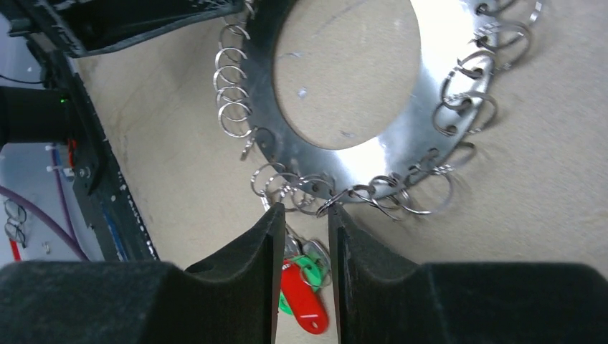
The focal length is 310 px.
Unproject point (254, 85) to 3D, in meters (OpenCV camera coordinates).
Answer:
(-0.034, -0.056, 0.191)

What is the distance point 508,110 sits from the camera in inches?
4.48

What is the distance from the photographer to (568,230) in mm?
107

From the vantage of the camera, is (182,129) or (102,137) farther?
(102,137)

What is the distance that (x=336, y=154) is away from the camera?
16.1 centimetres

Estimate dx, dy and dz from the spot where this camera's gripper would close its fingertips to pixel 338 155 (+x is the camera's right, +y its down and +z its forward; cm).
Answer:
(1.6, -2.6, 1.1)

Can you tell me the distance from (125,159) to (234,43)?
199 mm

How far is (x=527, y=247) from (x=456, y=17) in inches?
3.63

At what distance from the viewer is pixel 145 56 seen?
0.895ft

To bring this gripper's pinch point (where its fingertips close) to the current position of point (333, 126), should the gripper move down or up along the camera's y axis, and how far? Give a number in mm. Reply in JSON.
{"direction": "up", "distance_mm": 41}

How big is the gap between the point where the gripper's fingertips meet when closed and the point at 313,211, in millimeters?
26

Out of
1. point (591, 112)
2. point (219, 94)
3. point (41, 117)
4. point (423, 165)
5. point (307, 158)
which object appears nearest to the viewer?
point (591, 112)

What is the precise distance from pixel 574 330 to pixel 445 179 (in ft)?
0.349

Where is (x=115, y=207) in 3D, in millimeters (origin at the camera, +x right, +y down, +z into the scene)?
(-218, 34, 345)

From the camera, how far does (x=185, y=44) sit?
234 mm

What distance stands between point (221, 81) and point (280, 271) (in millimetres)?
143

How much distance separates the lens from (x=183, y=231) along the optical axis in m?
0.266

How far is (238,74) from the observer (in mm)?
201

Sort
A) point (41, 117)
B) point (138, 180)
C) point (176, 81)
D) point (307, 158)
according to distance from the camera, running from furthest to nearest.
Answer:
1. point (41, 117)
2. point (138, 180)
3. point (176, 81)
4. point (307, 158)

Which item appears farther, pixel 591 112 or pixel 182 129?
pixel 182 129

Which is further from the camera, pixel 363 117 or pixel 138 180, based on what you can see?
pixel 138 180

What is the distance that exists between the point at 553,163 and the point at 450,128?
0.120ft

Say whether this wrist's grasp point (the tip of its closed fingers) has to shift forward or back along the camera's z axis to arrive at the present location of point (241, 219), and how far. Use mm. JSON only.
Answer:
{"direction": "forward", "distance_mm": 67}

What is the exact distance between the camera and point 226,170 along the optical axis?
220 mm

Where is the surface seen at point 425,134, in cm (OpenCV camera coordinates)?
(4.9, -1.8, 13.2)

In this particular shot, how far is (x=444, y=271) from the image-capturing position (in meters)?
0.034

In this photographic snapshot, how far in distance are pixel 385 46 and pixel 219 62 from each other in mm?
121
